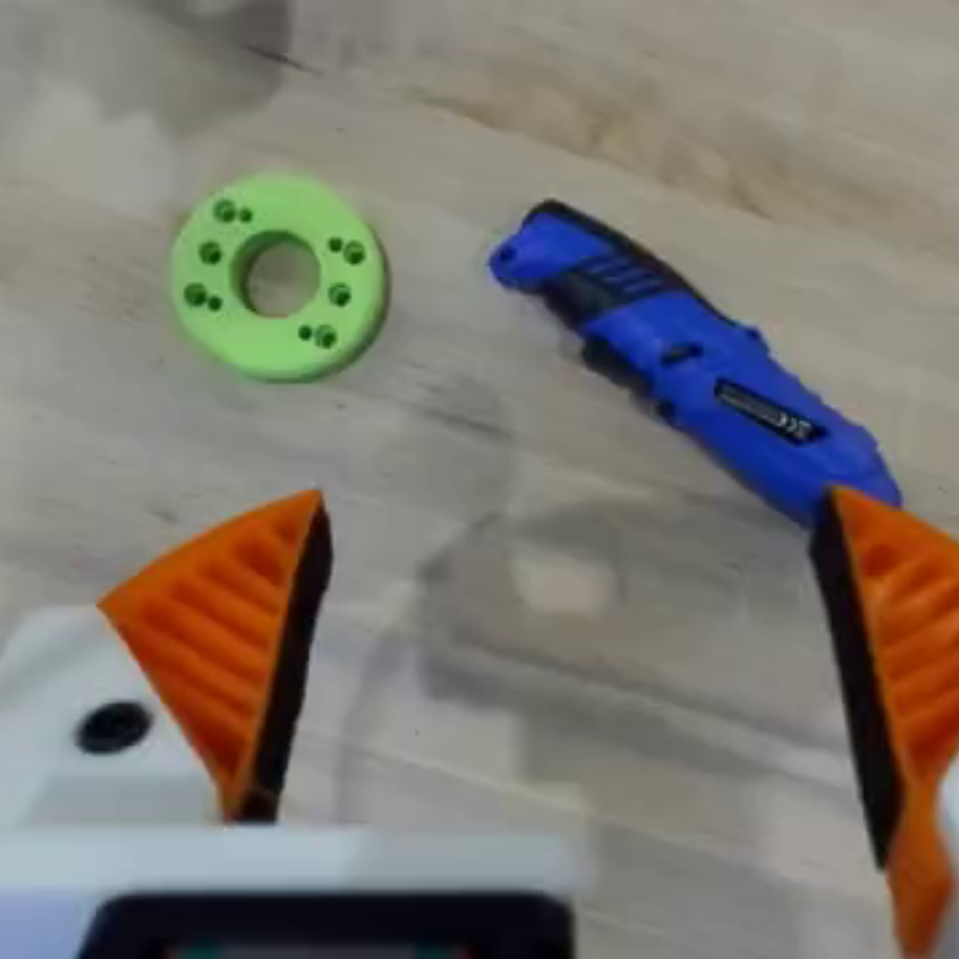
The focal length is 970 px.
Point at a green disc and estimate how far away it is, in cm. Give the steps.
Position in the image: (273, 209)
Endpoints: (171, 278), (384, 278)
Apparent span = 384 - 171 = 213 px
True span: about 8.9 cm
Distance from the camera = focal length * true span / apparent span = 970 * 8.9 / 213 = 40.5 cm
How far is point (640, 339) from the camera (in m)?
0.403
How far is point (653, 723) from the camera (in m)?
0.433
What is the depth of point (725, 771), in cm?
43.4
